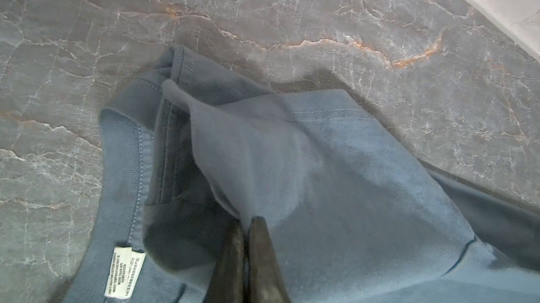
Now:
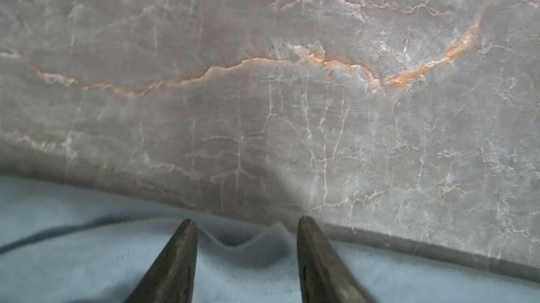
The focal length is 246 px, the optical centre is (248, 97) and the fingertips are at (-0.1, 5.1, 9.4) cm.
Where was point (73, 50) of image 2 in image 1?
[236, 20]
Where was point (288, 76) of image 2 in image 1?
[343, 52]
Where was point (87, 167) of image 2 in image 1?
[239, 85]
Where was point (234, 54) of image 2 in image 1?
[316, 35]
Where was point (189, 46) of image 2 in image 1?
[294, 27]
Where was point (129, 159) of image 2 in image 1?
[260, 84]
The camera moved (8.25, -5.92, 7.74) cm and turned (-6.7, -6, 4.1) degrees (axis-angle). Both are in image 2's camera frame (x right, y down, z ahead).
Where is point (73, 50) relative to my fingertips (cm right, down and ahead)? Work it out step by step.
Same point in image 1: (236, 20)
Lens distortion: small
Corrected for the turn = (236, 20) rotated by (6.7, 6, -4.1) degrees = (255, -13)
Parallax in x = 255 - 73 = 182 px
Pixels from centre = 255 - 248 = 7 px
Depth = (focal length · move right - pixels from centre · move ahead) / parallax = (246 · 8.25 - 7 · 7.74) / 182 = (2029.5 - 54.18) / 182 = 1975.32 / 182 = 10.9 cm
Right of the camera ≈ -7.8 cm
Down from the camera ≈ -1.9 cm
From the fingertips = (right, down, depth) - fingertips = (-7.8, -1.9, 10.9) - (-0.1, 5.1, 9.4) = (-7.7, -7.0, 1.5) cm
Between the fingers? no
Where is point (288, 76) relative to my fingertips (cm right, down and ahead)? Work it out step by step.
Same point in image 1: (343, 52)
Lens distortion: small
Corrected for the turn = (343, 52) rotated by (6.7, 6, -4.1) degrees = (373, 10)
Parallax in x = 373 - 288 = 85 px
Pixels from centre = 373 - 248 = 125 px
Depth = (focal length · move right - pixels from centre · move ahead) / parallax = (246 · 8.25 - 125 · 7.74) / 85 = (2029.5 - 967.5) / 85 = 1062 / 85 = 12.5 cm
Right of the camera = (x - centre x) · depth / focal length = (288 - 248) · 12.5 / 246 = 2.0 cm
Down from the camera = (y - centre y) · depth / focal length = (76 - 97) · 12.5 / 246 = -1.1 cm
From the fingertips = (right, down, depth) - fingertips = (2.0, -1.1, 12.5) - (-0.1, 5.1, 9.4) = (2.1, -6.2, 3.1) cm
Between the fingers? no
